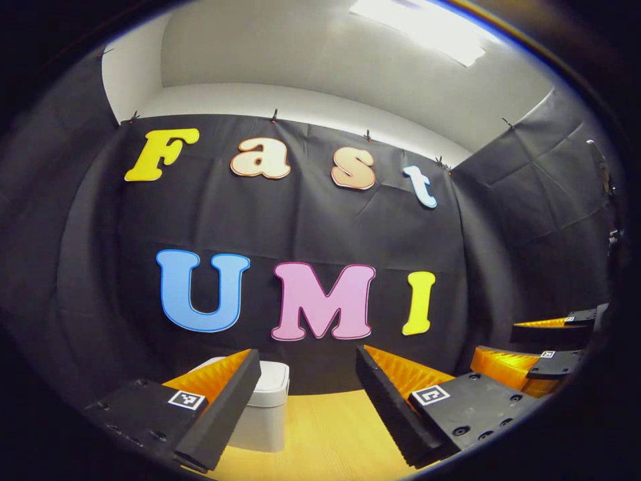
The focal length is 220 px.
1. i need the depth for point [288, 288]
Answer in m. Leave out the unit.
0.679
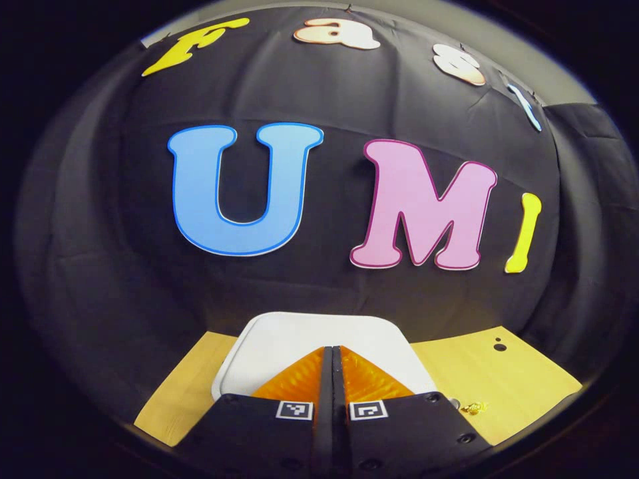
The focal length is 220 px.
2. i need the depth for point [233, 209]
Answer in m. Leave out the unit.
0.413
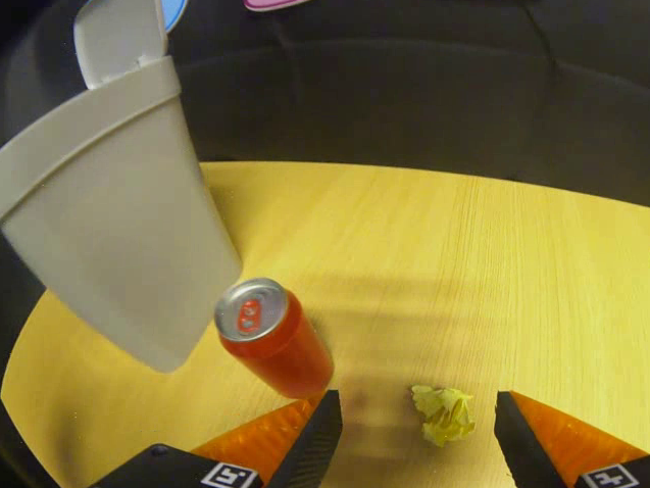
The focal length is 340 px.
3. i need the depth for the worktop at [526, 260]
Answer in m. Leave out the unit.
0.317
